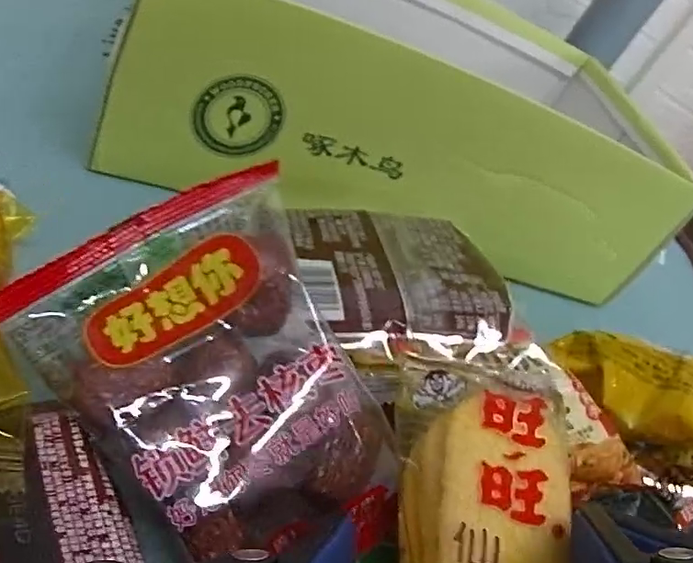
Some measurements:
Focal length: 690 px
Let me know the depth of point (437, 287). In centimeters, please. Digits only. 21.0
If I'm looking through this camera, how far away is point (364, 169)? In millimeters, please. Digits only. 276
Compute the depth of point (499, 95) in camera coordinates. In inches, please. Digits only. 10.2
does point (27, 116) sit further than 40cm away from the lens No.
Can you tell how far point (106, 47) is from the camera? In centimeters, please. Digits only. 33.4
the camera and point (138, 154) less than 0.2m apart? No.
